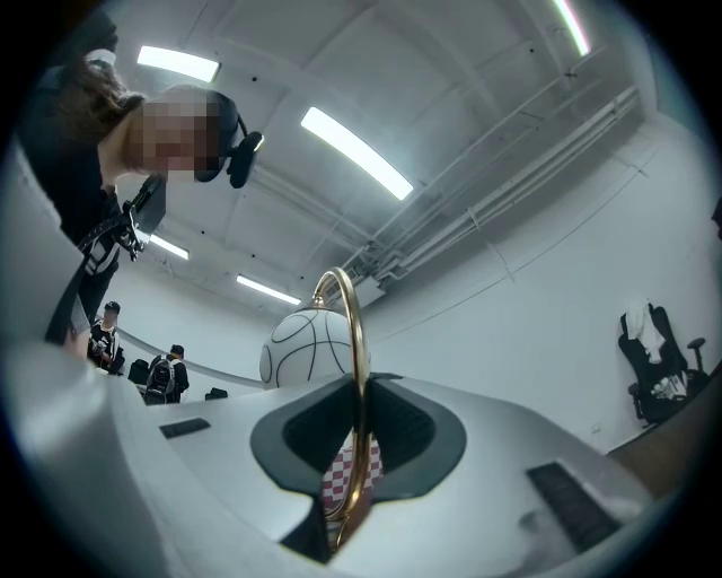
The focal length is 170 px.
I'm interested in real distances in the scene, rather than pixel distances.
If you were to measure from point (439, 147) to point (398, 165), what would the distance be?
0.620m

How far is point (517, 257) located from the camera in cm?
152.9

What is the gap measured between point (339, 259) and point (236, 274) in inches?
88.32

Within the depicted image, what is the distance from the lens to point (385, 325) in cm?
286.4

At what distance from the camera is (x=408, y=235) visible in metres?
2.345

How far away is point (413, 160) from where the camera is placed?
1.931m

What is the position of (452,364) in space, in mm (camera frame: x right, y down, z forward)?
(1057, 895, 1742)

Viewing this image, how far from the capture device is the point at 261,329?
3539 millimetres

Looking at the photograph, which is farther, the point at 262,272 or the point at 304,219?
the point at 262,272

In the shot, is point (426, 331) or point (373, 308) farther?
point (373, 308)

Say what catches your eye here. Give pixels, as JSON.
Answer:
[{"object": "shade", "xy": [304, 344]}]

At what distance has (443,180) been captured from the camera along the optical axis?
2.032 metres

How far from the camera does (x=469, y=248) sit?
6.828 ft

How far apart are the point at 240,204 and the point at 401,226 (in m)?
2.497

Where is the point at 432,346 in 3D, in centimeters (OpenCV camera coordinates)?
(91.2, 76.1, 203.9)

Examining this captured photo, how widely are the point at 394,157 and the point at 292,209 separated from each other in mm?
1549

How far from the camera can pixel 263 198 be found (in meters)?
2.093

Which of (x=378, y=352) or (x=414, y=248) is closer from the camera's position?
(x=414, y=248)
